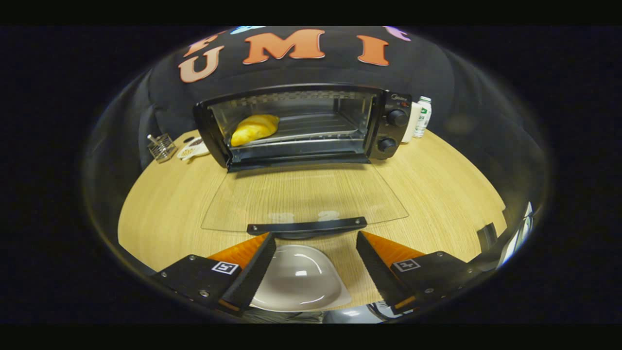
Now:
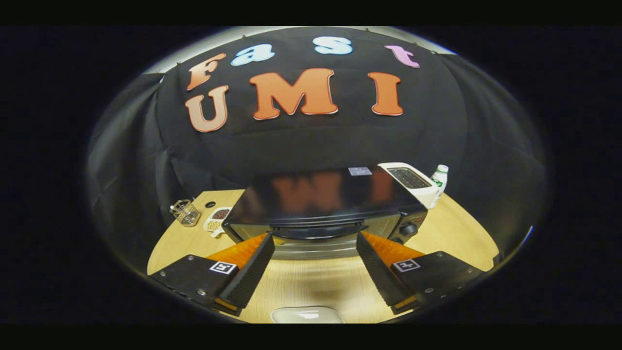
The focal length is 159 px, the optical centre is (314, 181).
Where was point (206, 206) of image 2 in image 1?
[184, 141]
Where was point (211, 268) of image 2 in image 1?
on the gripper
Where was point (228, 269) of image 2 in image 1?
on the gripper
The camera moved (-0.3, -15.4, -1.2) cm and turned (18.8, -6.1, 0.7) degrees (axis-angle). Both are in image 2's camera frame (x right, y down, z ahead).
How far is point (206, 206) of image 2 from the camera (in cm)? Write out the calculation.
Same point in image 1: (184, 141)
Lens distortion: too large to triangulate
Depth ≈ 61.9 cm
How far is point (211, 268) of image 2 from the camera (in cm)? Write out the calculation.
Same point in image 1: it moves with the camera, so can't triangulate
Depth ≈ 6.7 cm
